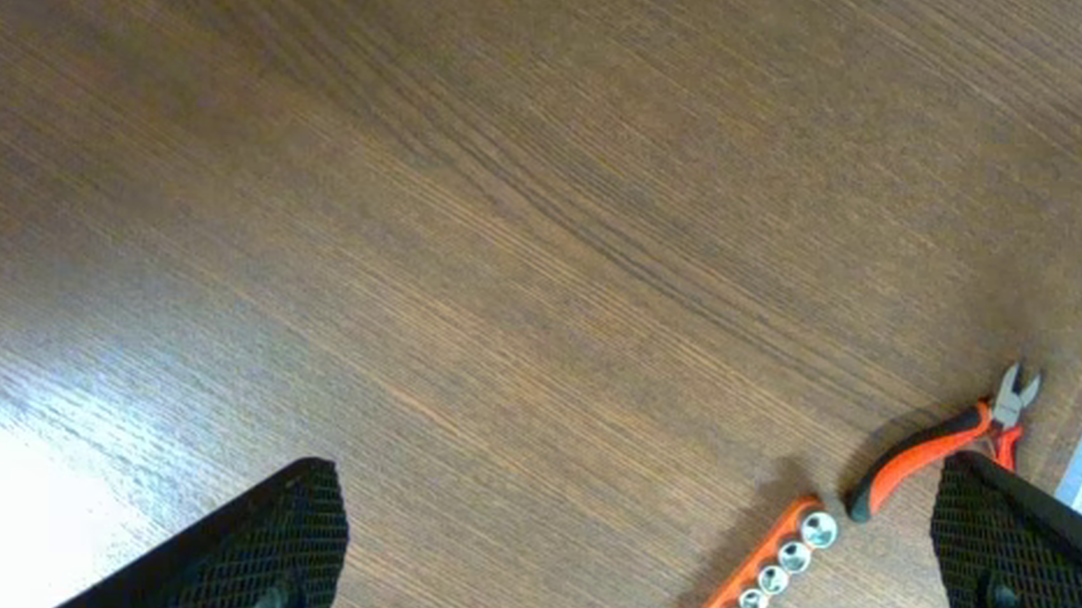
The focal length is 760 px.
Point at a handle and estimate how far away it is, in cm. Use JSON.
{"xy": [878, 486], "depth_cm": 35.2}
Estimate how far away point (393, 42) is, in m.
0.370
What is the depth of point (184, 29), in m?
0.368
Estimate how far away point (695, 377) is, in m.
0.362
